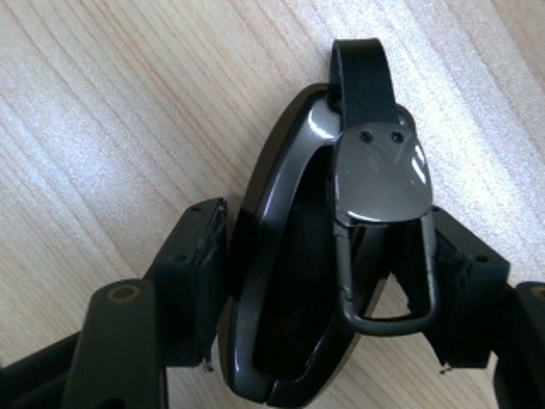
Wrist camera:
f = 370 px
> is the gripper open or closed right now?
it's open, with its fingers apart on either side of the object.
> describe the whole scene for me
a glossy dark object with a black strap and a metal loop lies on a pale surface with a wood-grain pattern. black gripper fingers come in from the lower left and lower right, on either side of it. light reflects off the surface toward the upper right.
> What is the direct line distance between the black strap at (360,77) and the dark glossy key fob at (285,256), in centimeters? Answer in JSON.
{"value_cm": 4.1}
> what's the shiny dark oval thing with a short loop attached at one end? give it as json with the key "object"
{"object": "key fob"}
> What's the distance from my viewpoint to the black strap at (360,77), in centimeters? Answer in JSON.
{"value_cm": 7.3}
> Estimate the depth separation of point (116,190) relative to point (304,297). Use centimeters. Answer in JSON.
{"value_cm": 2.6}
